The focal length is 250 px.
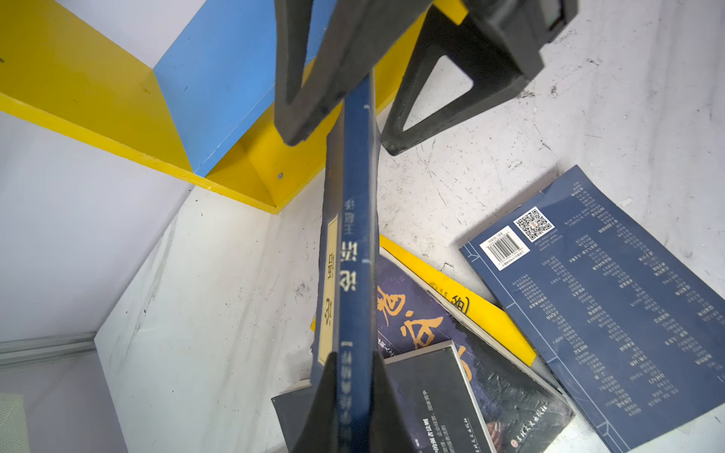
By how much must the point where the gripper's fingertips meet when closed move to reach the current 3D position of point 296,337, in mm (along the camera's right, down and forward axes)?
(-80, 94, 252)

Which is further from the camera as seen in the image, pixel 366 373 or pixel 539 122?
pixel 539 122

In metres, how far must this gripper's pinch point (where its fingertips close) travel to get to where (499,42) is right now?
0.13

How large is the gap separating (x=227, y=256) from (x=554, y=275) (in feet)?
1.44

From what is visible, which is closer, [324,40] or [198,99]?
[324,40]

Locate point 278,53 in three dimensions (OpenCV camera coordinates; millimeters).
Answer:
(-30, -62, 99)

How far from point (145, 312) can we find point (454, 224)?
1.837 feet

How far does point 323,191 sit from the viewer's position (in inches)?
14.82

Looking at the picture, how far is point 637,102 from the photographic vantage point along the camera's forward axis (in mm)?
251

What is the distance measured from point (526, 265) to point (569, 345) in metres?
0.07

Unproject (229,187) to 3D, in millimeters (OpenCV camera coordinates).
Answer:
(-156, -41, 315)

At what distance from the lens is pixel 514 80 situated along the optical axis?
126 millimetres

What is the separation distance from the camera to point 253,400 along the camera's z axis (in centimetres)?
35.2

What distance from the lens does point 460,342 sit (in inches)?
9.33

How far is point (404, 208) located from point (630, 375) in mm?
235

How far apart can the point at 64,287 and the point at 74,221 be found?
14.1 centimetres

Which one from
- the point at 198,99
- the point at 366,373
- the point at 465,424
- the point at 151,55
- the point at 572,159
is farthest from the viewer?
the point at 151,55

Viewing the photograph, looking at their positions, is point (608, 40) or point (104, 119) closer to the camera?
point (104, 119)

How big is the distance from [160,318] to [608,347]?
61.6 cm

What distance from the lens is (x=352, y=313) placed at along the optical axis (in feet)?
0.24

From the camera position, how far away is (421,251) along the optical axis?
30.2cm

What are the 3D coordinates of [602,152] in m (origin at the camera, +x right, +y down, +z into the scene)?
(0.246, -0.066, 0.254)

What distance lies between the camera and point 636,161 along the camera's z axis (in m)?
0.24

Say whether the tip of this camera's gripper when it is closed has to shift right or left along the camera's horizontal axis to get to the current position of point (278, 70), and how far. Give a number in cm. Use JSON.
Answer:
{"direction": "left", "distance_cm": 3.0}

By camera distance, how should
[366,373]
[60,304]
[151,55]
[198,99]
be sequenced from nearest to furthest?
[366,373]
[198,99]
[151,55]
[60,304]

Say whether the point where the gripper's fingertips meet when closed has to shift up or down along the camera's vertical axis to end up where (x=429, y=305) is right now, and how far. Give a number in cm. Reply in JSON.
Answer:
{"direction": "down", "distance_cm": 2.4}

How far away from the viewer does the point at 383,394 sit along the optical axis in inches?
2.84
